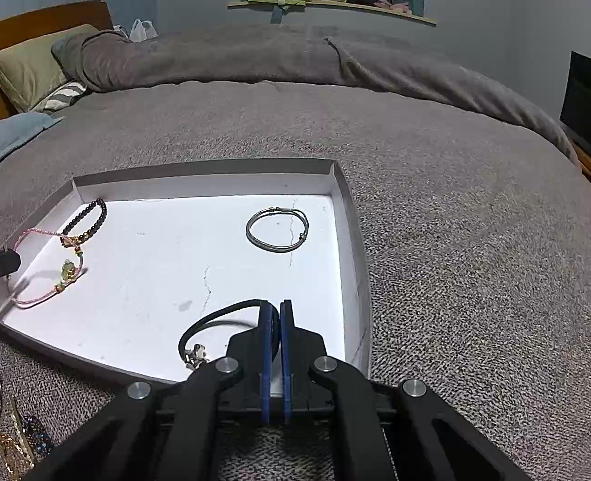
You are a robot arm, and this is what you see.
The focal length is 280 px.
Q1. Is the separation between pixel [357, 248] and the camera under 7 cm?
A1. No

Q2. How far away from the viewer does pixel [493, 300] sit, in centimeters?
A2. 16.2

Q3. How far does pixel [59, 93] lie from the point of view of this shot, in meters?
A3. 0.673

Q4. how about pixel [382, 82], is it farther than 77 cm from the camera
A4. No

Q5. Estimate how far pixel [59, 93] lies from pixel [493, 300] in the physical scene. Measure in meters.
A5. 1.301

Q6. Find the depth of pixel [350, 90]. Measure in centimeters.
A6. 58.6

